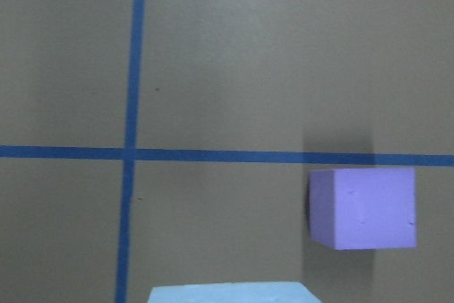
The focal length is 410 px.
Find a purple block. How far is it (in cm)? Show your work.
Location: (363, 208)
Opposite edges: (310, 209), (414, 208)
Apparent size = sqrt((414 - 310)^2 + (209 - 208)^2) = 104 px
Physical size: about 8.1 cm
Distance = focal length * physical size / apparent size = 410 * 8.1 / 104 = 31.9 cm
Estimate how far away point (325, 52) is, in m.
0.37
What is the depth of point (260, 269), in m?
0.36
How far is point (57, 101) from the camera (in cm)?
35.4
